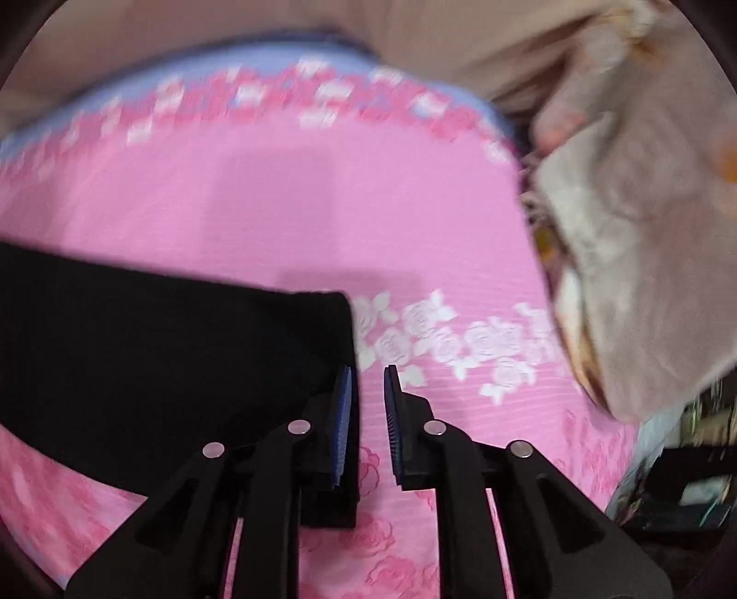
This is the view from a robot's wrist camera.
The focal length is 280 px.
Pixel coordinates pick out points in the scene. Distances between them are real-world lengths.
distance from point (446, 461) to point (562, 344):
20.3 cm
point (396, 140) depth value:
22.7 cm
point-to-point distance point (475, 451)–point (396, 140):
24.5 cm
depth of point (148, 377):
11.7 cm
